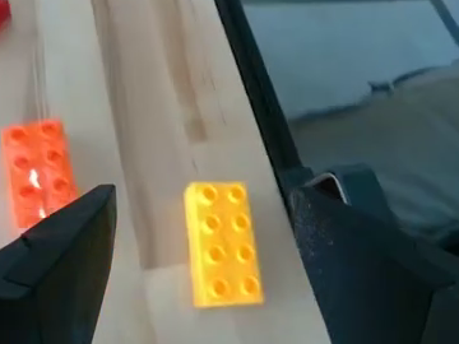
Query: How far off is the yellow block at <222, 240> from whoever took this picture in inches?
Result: 9
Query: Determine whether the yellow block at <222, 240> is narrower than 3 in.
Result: Yes.
